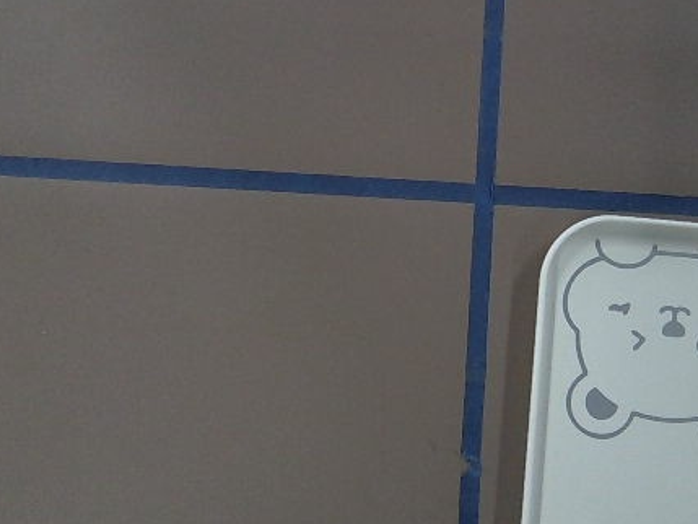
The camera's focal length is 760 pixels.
**Question:** Give the depth of the point at x=5, y=78 relative to the camera.
**Answer:** 39.0 centimetres

**Question:** The point at x=584, y=127 from the point at x=347, y=62, distance?
**Answer:** 12.4 centimetres

**Question:** The point at x=584, y=127 — depth?
**Answer:** 37.7 centimetres

**Question:** How far would I have to move to get from the point at x=217, y=25 to the point at x=43, y=506 in a straight line?
**Answer:** 25.2 centimetres

**Question:** How far is the point at x=567, y=467 from where the picture was taken?
**Answer:** 36.8 centimetres

**Question:** Distance of the point at x=217, y=25 from the lens?
**Answer:** 38.7 centimetres

